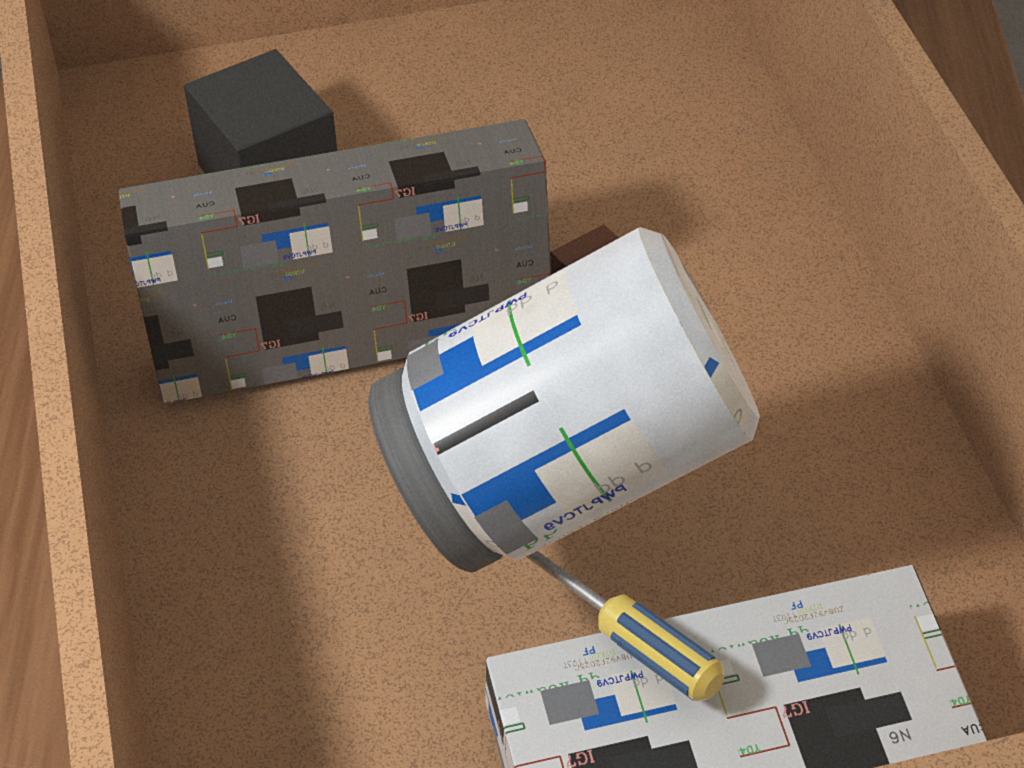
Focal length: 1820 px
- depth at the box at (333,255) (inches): 31
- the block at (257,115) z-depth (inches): 35
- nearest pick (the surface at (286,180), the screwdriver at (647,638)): screwdriver at (647,638)
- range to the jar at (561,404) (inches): 25
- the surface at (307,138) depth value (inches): 35
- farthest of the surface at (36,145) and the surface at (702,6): surface at (702,6)
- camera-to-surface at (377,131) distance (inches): 38
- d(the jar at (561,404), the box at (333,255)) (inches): 8
